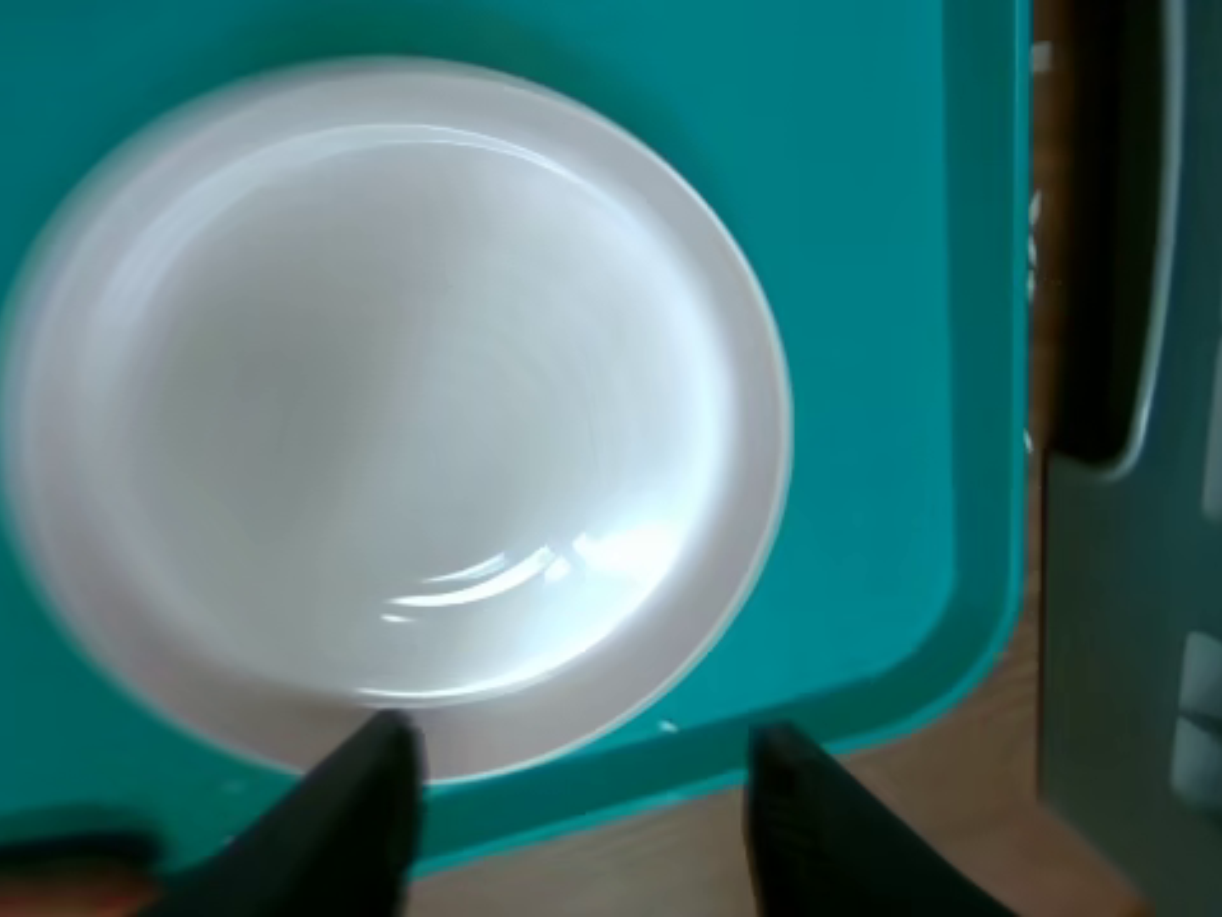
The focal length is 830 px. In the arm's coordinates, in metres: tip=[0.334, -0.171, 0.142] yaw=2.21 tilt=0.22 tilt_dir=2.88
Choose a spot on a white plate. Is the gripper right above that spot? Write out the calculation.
White plate: pixel (395, 383)
Where the gripper would land: (493, 428)
Offset right in the image ≈ -0.025 m
Offset up in the image ≈ 0.013 m
Image right, in the arm's axes = (cos(yaw), sin(yaw)) = (cos(2.21), sin(2.21)) = (-0.597, 0.803)
Image up, in the arm's axes = (-sin(yaw), cos(yaw)) = (-0.803, -0.597)
Move = offset right · image right + offset up · image up = -0.025 · (-0.597, 0.803) + 0.013 · (-0.803, -0.597) = (0.004, -0.028) m
Goal = tip + move = (0.334, -0.171) + (0.004, -0.028) = (0.338, -0.199) m
Distance to move = √(0.004² + (-0.028)²) = 0.028 m
Lined up (within 0.02 m)? 0.028 ≥ 0.02, so no
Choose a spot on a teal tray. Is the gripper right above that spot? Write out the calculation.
Teal tray: pixel (831, 110)
Where the gripper would land: (493, 428)
Offset right in the image ≈ 0.090 m
Offset up in the image ≈ 0.083 m
Image right, in the arm's axes = (cos(yaw), sin(yaw)) = (cos(2.21), sin(2.21)) = (-0.597, 0.803)
Image up, in the arm's axes = (-sin(yaw), cos(yaw)) = (-0.803, -0.597)
Move = offset right · image right + offset up · image up = 0.090 · (-0.597, 0.803) + 0.083 · (-0.803, -0.597) = (-0.120, 0.023) m
Goal = tip + move = (0.334, -0.171) + (-0.120, 0.023) = (0.214, -0.148) m
Distance to move = √((-0.120)² + 0.023²) = 0.122 m
Lined up (within 0.02 m)? 0.122 ≥ 0.02, so no
